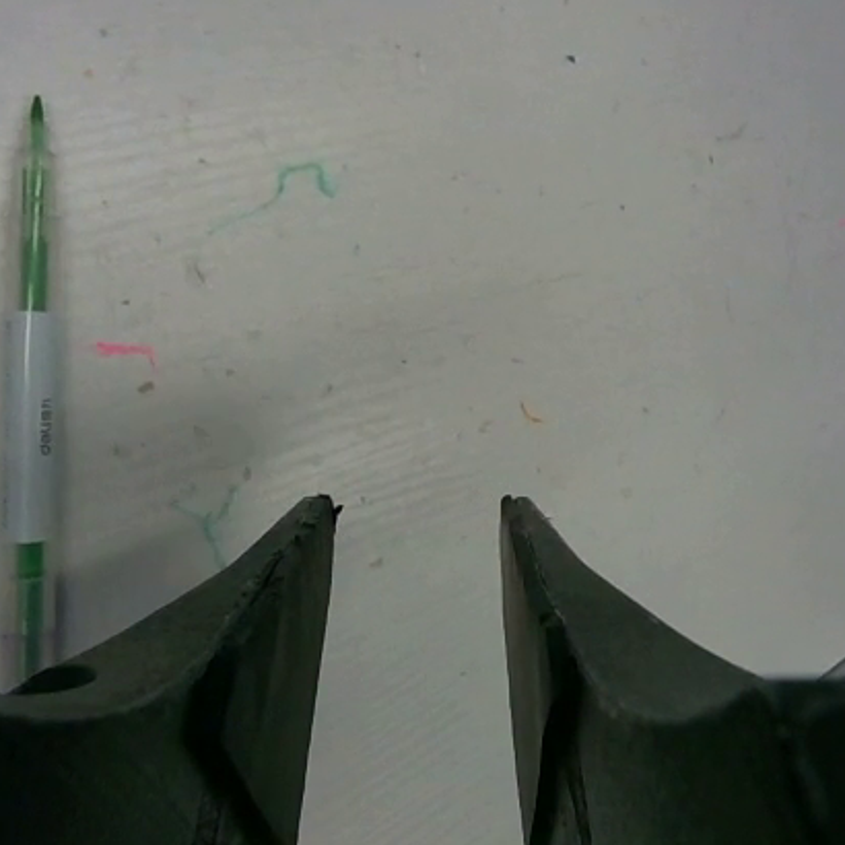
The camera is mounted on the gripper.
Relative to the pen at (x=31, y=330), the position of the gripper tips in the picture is lower.
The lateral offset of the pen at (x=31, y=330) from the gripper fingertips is 8.7 centimeters to the left.
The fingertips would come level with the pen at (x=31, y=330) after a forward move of 4.3 centimeters.
